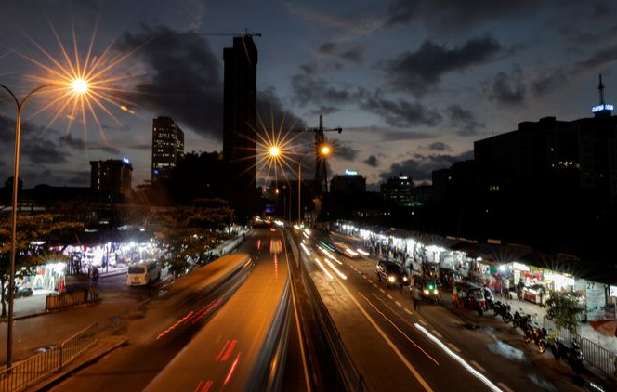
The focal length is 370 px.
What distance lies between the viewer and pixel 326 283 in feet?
95.8

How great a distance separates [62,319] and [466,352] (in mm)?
18647

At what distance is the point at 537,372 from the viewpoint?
13348 millimetres

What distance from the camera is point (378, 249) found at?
4901 centimetres

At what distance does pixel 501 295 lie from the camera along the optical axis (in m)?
24.8

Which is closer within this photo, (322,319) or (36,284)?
(322,319)

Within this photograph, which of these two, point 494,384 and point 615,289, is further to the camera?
point 615,289

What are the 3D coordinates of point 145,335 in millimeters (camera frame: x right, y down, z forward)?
(-7376, 6334, 16187)

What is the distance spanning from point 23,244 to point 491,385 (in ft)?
64.6

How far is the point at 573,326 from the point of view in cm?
1525

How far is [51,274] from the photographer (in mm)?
23409

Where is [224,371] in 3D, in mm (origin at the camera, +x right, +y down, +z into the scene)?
(-2673, 5547, 11455)

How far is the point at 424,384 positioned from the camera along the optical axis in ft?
39.3

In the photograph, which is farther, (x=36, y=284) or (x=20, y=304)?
(x=36, y=284)

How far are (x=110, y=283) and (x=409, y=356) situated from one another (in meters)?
22.6

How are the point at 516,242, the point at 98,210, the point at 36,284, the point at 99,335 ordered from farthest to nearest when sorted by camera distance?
1. the point at 98,210
2. the point at 516,242
3. the point at 36,284
4. the point at 99,335

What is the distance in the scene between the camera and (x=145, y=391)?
9.90 meters

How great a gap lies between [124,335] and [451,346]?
14065 millimetres

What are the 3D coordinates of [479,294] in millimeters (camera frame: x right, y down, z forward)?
(9664, 5703, 21791)

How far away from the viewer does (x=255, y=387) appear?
423 inches

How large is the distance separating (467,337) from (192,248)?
73.1 ft

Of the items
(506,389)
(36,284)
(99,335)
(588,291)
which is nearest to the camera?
(506,389)

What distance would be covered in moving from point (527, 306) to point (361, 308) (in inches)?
380
